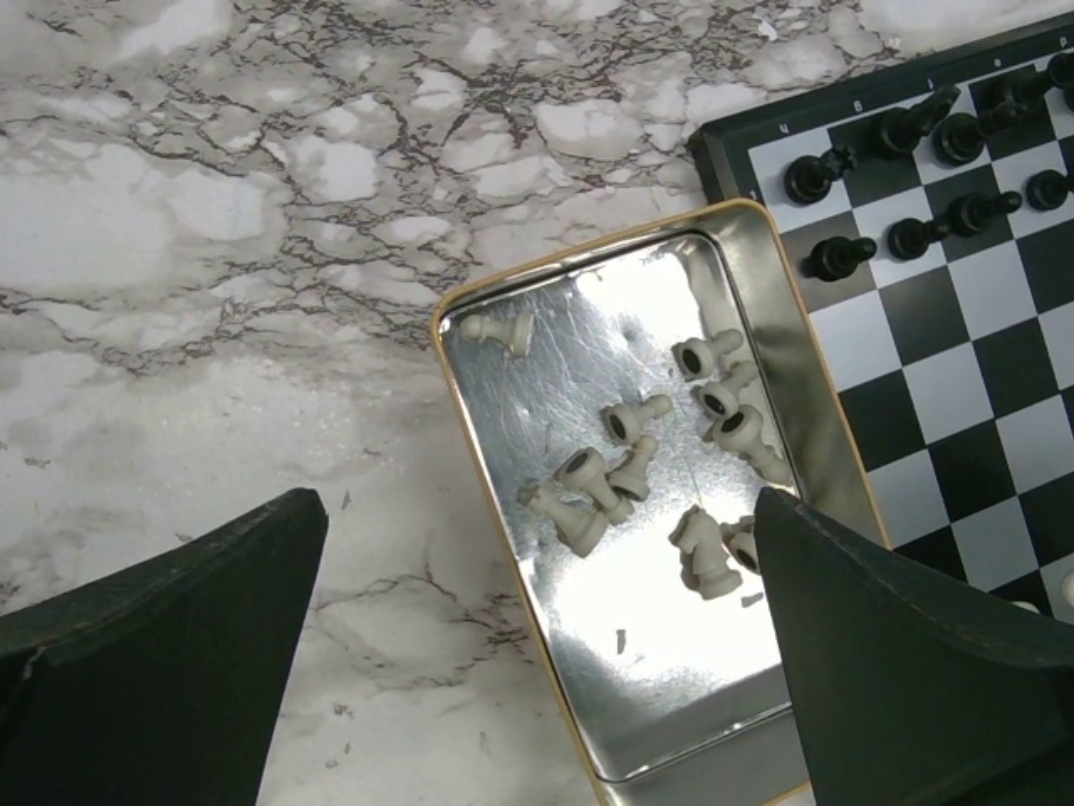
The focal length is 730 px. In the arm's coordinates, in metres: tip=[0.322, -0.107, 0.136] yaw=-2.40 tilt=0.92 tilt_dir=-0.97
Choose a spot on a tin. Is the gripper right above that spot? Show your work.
Tin: at (643, 707)
Spot straight below the gripper: (493, 474)
Offset right in the image ≈ 0.056 m
Offset up in the image ≈ -0.090 m
Image right, in the arm's axes = (cos(yaw), sin(yaw)) = (cos(-2.40), sin(-2.40)) = (-0.737, -0.675)
Image up, in the arm's axes = (-sin(yaw), cos(yaw)) = (0.675, -0.737)
Move = offset right * image right + offset up * image up = 0.056 * (-0.737, -0.675) + (-0.090) * (0.675, -0.737) = (-0.102, 0.029) m
Target = tip + move = (0.322, -0.107) + (-0.102, 0.029) = (0.220, -0.078) m
Length of the move = sqrt((-0.102)^2 + 0.029^2) = 0.106 m
Lined up (within 0.02 m)? 0.106 >= 0.02, so no
